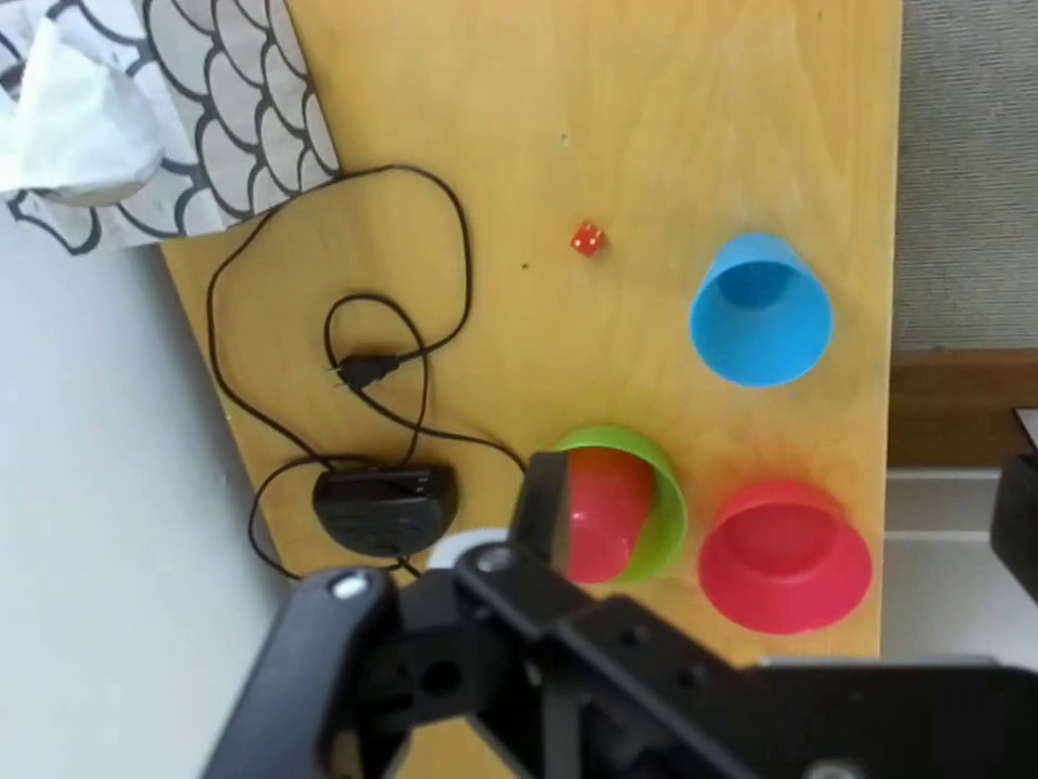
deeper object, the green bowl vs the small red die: green bowl
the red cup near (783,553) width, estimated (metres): 0.113
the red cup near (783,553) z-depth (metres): 0.598
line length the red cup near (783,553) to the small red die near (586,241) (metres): 0.279
